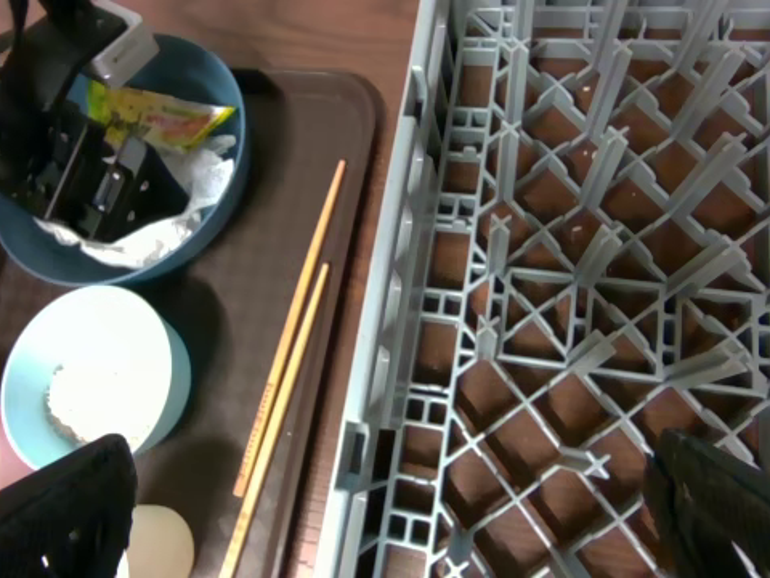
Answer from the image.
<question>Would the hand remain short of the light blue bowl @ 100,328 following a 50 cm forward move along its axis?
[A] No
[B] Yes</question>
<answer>[A]</answer>
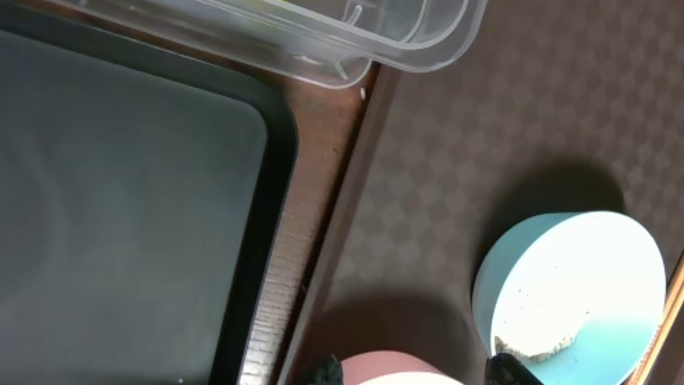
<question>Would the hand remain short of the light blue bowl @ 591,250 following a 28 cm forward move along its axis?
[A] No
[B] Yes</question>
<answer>[A]</answer>
